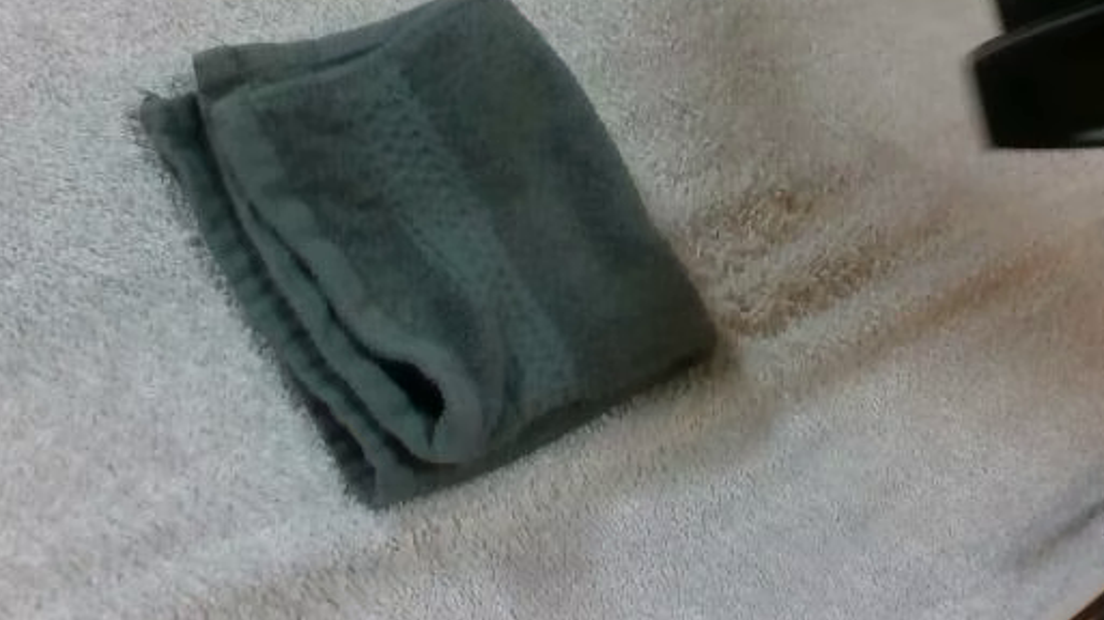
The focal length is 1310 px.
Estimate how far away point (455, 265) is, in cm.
43.4
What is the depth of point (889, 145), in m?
0.56
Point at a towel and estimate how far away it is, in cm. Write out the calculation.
Location: (420, 216)
Edges: (325, 39), (546, 438)
Span in pixels = √((546 − 325)² + (438 − 39)²) = 456 px
Real span ≈ 15.6 cm
Depth = focal length × real span / span in pixels = 1310 × 15.6 / 456 = 44.8 cm
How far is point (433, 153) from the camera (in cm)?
44.7
